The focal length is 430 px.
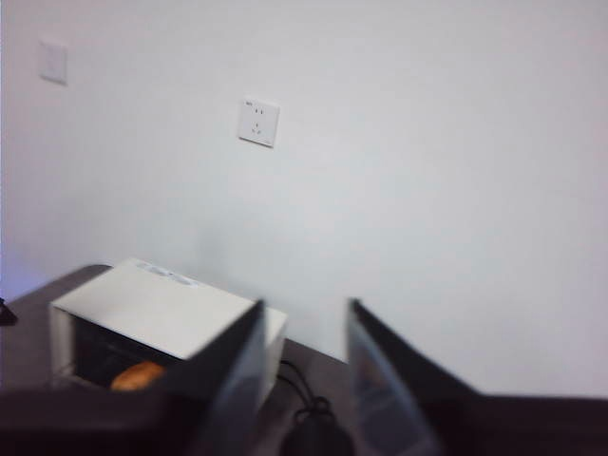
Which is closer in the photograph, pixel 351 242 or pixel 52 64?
pixel 351 242

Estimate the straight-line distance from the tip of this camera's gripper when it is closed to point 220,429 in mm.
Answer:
58

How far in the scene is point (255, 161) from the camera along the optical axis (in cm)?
97.6

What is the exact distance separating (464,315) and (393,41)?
22.79 inches

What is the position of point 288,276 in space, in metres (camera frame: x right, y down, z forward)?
(-0.057, 0.123, 1.043)

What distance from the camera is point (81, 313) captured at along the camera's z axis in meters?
0.725

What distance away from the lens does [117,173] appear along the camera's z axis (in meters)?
1.114

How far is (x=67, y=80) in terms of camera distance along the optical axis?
3.536 ft

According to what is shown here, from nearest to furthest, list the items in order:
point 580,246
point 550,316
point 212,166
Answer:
point 580,246 → point 550,316 → point 212,166

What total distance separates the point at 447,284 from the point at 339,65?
50.7cm

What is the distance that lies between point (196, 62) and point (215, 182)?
271 mm

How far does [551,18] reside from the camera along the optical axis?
0.712m

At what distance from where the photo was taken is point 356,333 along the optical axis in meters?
0.110

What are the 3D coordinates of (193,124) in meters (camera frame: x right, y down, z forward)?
(-0.275, -0.237, 1.000)

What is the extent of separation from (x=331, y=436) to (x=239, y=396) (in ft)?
2.749

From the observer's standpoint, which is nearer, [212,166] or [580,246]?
[580,246]

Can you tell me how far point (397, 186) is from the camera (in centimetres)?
88.6

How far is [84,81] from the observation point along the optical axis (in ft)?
3.489

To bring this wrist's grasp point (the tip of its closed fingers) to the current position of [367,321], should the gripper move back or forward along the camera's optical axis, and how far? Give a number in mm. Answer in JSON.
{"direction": "back", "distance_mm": 22}

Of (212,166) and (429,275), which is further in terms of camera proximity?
(212,166)

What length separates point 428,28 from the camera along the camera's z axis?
77.8 cm

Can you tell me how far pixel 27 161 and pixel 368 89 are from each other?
976 millimetres

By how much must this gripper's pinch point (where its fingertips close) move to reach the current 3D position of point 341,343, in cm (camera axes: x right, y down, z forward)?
(7.4, 26.1, 91.7)

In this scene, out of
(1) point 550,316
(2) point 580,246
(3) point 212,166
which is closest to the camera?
(2) point 580,246

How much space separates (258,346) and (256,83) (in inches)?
34.88

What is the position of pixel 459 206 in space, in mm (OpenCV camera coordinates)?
(295, -40, 858)

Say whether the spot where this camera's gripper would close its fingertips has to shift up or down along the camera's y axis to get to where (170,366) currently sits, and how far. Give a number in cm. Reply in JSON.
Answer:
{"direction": "down", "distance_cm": 22.2}
